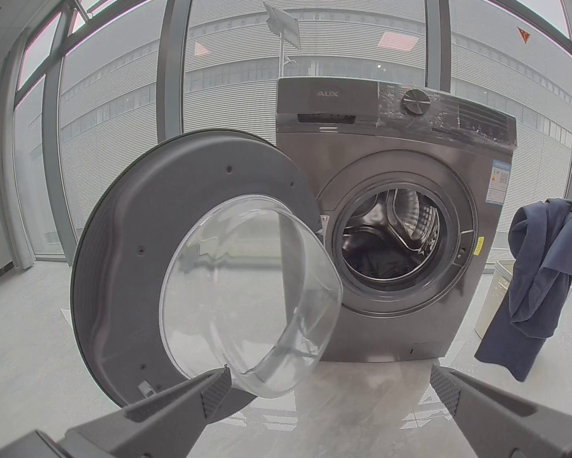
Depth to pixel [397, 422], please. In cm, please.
I'd estimate 40.0 centimetres.
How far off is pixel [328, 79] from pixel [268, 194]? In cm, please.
~29.8 centimetres
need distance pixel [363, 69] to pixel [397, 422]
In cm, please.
Looks like 153.2 centimetres.
